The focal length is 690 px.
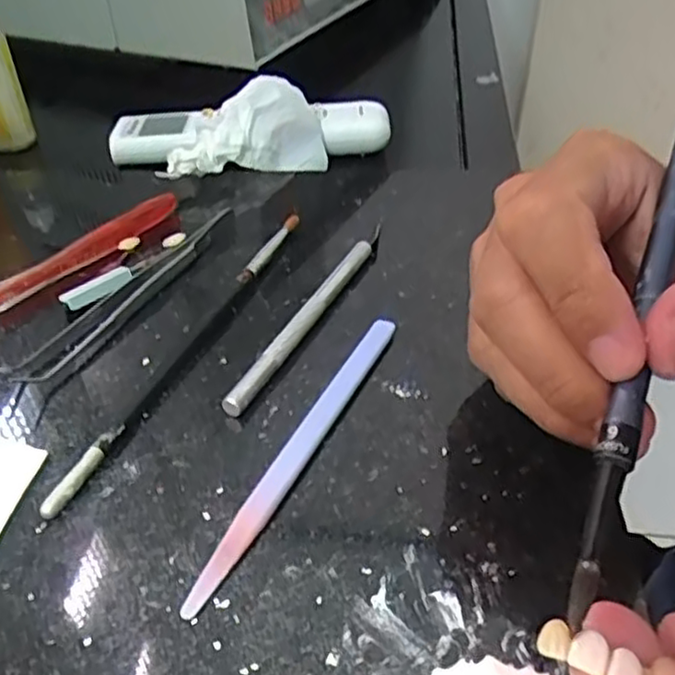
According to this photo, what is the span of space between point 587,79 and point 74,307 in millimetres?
985

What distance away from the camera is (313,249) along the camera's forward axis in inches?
12.95

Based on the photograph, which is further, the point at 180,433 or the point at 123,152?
the point at 123,152

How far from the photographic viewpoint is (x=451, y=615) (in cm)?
18.1

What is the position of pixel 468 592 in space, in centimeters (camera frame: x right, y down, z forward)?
(3.6, 7.0, 18.7)

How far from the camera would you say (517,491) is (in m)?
0.213

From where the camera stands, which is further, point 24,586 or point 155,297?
point 155,297

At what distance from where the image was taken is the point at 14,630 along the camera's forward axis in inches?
6.94

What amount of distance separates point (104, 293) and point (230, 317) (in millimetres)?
59

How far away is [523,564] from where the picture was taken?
7.58 inches

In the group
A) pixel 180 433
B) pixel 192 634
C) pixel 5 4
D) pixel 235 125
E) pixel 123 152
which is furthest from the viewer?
pixel 5 4

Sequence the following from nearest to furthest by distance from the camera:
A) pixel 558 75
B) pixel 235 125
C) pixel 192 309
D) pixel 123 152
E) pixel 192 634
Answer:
pixel 192 634 → pixel 192 309 → pixel 235 125 → pixel 123 152 → pixel 558 75

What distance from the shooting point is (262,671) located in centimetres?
16.8

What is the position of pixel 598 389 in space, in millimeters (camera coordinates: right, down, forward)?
(63, 13, 173)

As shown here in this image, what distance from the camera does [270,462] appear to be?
0.725 feet

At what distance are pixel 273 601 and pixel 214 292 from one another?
0.506ft

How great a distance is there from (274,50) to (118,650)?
46.1cm

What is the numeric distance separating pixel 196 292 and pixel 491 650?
192mm

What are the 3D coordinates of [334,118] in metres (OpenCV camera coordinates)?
(-0.003, -0.137, 0.452)

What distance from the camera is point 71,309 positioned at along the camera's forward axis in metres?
0.291

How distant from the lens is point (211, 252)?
328mm

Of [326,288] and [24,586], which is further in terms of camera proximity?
[326,288]

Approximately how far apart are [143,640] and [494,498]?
0.366 ft
